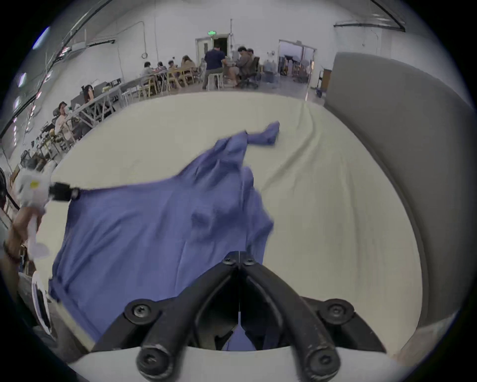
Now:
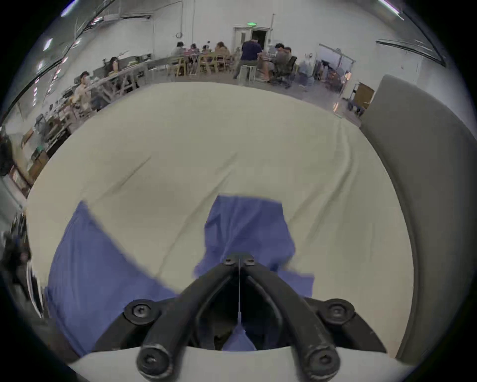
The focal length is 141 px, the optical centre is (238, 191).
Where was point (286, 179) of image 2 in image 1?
[256, 149]
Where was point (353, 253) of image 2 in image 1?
[329, 192]
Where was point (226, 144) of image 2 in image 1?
[204, 135]
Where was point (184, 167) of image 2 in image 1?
[172, 155]
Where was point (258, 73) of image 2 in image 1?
[225, 80]
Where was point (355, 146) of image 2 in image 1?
[319, 120]
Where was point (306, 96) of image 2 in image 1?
[274, 92]
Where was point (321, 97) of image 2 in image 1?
[289, 91]
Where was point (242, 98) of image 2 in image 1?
[212, 101]
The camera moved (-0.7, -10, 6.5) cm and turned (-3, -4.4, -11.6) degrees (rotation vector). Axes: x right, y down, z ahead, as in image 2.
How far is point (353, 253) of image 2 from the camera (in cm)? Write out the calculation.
Same point in image 1: (329, 192)
Lens distortion: too large to triangulate
Depth ~ 22.1 cm
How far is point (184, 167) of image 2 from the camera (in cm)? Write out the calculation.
Same point in image 1: (172, 155)
Lens distortion: too large to triangulate
Depth ~ 32.1 cm
